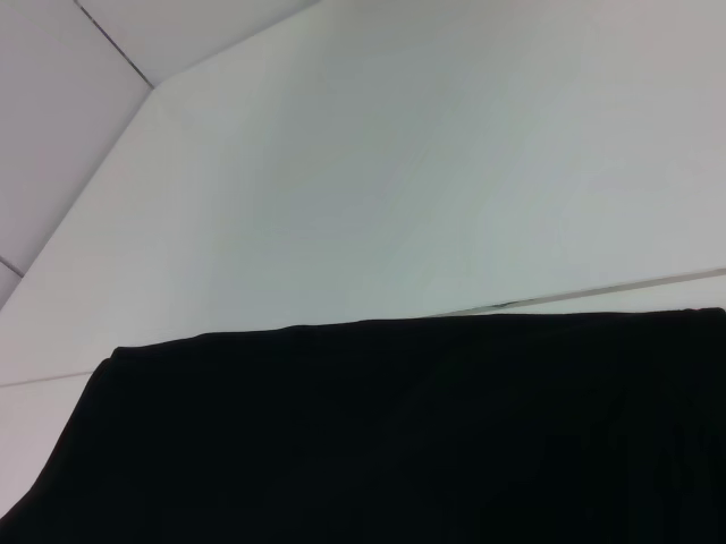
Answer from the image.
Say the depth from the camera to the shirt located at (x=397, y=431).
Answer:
In this image, the depth of the shirt located at (x=397, y=431) is roughly 38.0 centimeters.
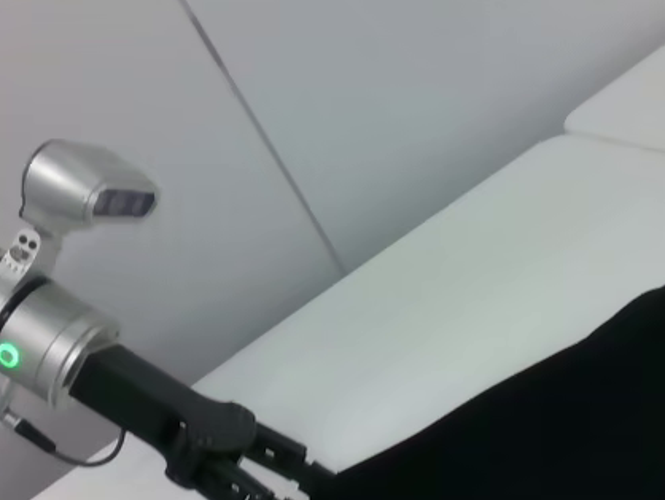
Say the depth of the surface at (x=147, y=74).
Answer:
In this image, the depth of the surface at (x=147, y=74) is roughly 75.7 centimeters.
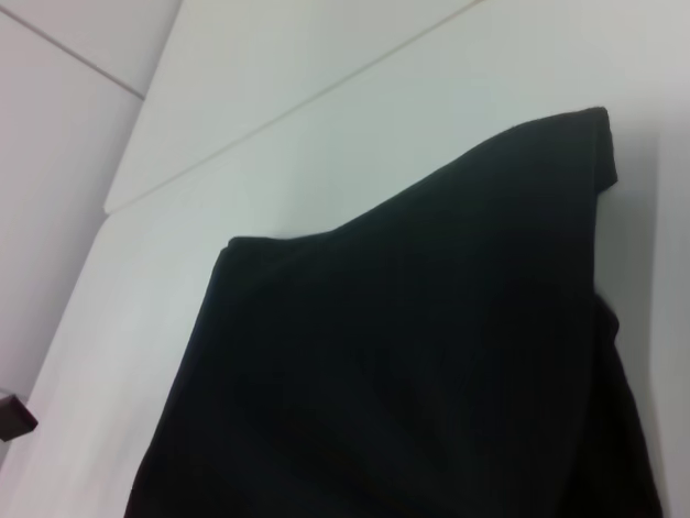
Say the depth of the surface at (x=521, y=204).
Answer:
In this image, the depth of the surface at (x=521, y=204) is roughly 27.4 centimeters.
